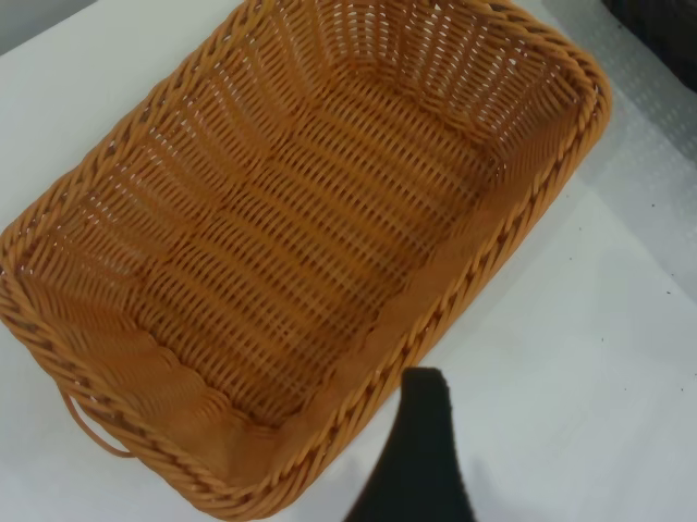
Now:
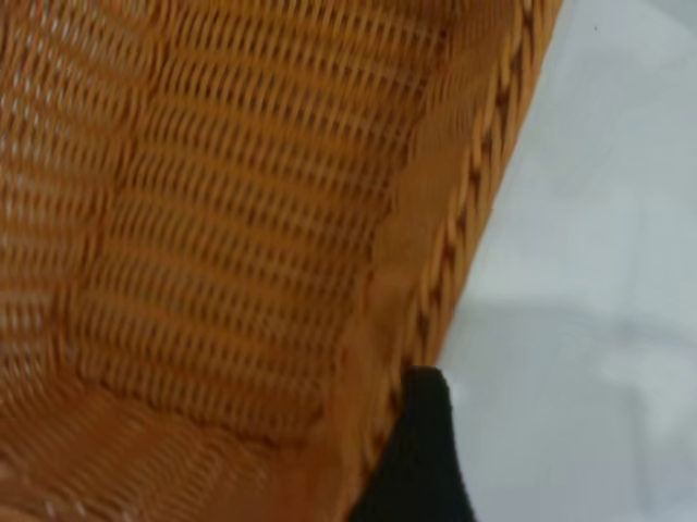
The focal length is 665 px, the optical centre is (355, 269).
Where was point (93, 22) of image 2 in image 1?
[258, 99]
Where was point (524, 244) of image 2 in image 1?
[483, 350]
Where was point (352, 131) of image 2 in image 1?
[395, 231]
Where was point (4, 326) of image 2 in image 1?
[105, 264]
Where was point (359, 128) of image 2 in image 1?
[401, 231]
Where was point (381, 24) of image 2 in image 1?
[439, 173]
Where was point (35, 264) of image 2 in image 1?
[148, 231]
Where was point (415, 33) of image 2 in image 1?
[459, 187]
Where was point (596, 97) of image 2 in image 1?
[562, 273]
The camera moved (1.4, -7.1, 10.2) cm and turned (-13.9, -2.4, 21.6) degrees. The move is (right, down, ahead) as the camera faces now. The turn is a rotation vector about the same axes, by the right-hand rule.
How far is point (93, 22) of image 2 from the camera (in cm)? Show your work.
In image 1: (258, 99)
Lens distortion: small
Corrected for the turn = (258, 99) rotated by (13.9, 2.4, -21.6) degrees = (186, -33)
Parallax in x = 186 - 93 = 93 px
Pixels from centre = 186 - 355 = -169 px
Depth = (focal length × move right - pixels from centre × move ahead) / parallax = (665 × 1.4 - (-169) × 10.2) / 93 = (931 - (-1723.8)) / 93 = 2654.8 / 93 = 28.5 cm
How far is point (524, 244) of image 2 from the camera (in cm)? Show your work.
In image 1: (483, 350)
Lens distortion: small
Corrected for the turn = (483, 350) rotated by (13.9, 2.4, -21.6) degrees = (504, 132)
Parallax in y = 132 - 244 = -112 px
Pixels from centre = 132 - 269 = -137 px
Depth = (focal length × move down - pixels from centre × move ahead) / parallax = (665 × (-7.1) - (-137) × 10.2) / (-112) = (-4721.5 - (-1397.4)) / (-112) = -3324.1 / (-112) = 29.7 cm
